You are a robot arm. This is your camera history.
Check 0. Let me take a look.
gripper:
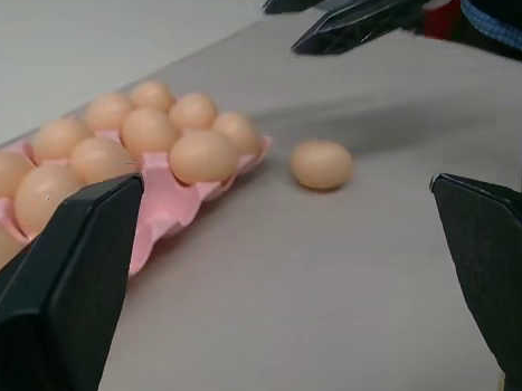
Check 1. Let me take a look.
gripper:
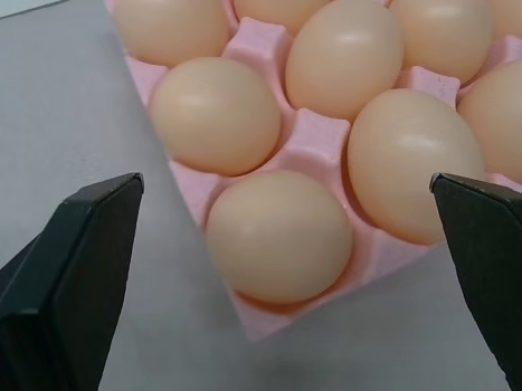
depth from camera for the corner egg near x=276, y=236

121 mm

